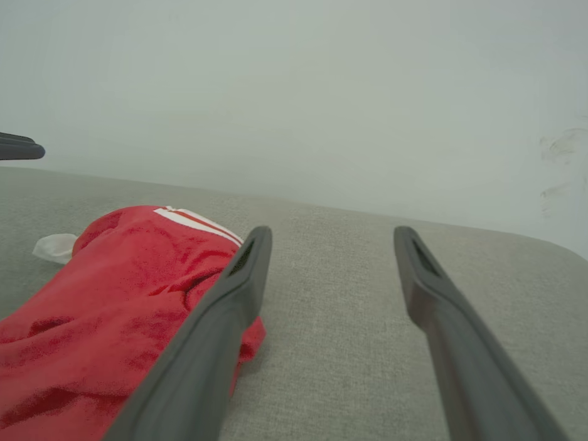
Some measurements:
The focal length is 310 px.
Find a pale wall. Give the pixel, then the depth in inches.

column 368, row 89, 21.2 inches

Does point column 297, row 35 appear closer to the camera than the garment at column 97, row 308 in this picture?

no

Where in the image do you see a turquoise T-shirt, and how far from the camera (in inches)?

There isn't a turquoise T-shirt in this view.

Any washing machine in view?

no

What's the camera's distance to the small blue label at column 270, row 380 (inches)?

I can't find the small blue label in this picture.

